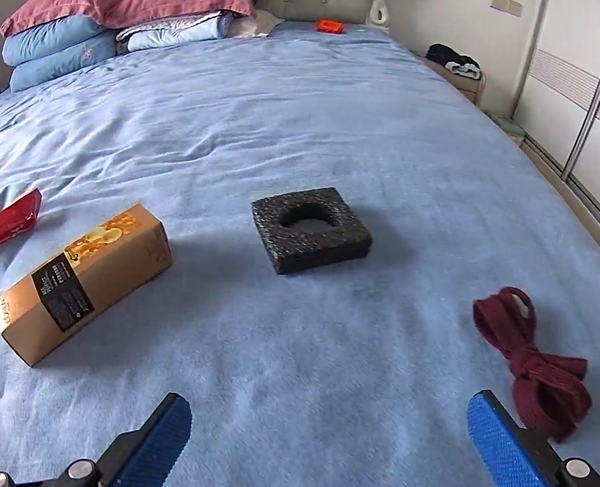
<question>Please report the distance between the lens and pixel (352, 4). Reply in plain English.</question>
<answer>Looking through the camera, pixel (352, 4) is about 1399 mm away.</answer>
<question>distance camera pixel (554, 147)
Reply in plain English.</question>
<answer>From the viewpoint of this photo, pixel (554, 147) is 1422 mm away.</answer>
<question>From the viewpoint of this shot, is pixel (572, 46) under 730 mm away? Write 1 for yes and 0 for no.</question>
<answer>0</answer>
<question>which of pixel (576, 56) and pixel (251, 159) does the camera see from farther away
Reply in plain English.</question>
<answer>Comparing pixel (576, 56) with pixel (251, 159), the object at greater depth is pixel (576, 56).</answer>
<question>Depth estimate for pixel (118, 357), please. Reply in plain English.</question>
<answer>Relative to the camera, pixel (118, 357) sits at a depth of 172 mm.</answer>
<question>Work out how far pixel (554, 147) is from pixel (118, 357). Reply in plain English.</question>
<answer>From pixel (554, 147) to pixel (118, 357) it is 1973 mm.</answer>
